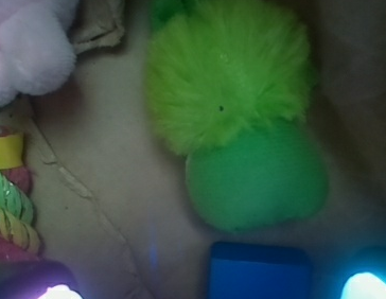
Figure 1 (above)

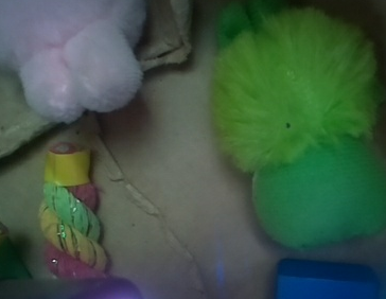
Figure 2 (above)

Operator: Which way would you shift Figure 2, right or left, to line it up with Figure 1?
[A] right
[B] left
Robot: B
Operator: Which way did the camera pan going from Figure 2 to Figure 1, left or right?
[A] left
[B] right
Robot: B
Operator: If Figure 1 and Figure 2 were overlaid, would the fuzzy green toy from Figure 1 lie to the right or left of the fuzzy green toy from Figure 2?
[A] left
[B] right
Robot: A
